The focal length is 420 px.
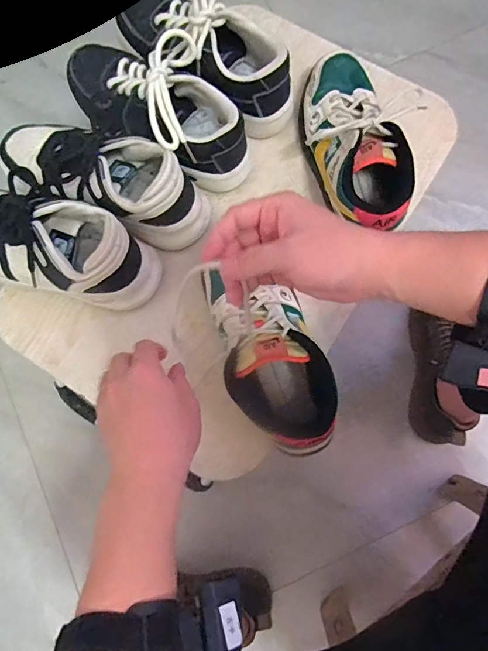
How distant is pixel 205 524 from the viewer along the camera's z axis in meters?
0.734

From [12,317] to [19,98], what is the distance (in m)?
0.670

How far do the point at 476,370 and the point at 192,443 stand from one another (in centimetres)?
21.3

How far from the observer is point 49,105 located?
925mm

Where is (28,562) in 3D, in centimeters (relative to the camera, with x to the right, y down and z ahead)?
(-36.8, 40.5, 72.3)

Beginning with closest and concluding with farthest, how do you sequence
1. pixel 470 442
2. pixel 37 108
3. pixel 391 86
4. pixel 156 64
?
pixel 156 64
pixel 391 86
pixel 470 442
pixel 37 108

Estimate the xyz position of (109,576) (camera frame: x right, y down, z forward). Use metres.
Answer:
(-0.084, 0.158, 0.266)

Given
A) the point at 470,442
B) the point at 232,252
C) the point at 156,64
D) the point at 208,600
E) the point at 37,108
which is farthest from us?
the point at 37,108

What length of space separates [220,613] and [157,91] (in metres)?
0.506

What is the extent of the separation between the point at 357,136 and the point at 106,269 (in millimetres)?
316

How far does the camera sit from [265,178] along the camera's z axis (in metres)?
0.582

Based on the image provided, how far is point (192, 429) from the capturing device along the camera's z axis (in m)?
0.338

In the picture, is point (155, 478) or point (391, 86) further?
point (391, 86)

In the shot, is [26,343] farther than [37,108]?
No

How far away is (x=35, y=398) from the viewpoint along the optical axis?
81.5 centimetres

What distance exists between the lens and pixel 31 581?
71.4cm

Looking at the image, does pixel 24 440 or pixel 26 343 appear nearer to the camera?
pixel 26 343

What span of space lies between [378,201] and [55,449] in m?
0.699

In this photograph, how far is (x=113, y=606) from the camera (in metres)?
0.253

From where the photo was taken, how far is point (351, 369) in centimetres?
79.1

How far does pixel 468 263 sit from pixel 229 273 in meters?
0.166

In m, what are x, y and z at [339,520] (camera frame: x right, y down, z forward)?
(0.168, 0.344, 0.747)

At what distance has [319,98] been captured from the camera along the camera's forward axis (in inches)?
21.76
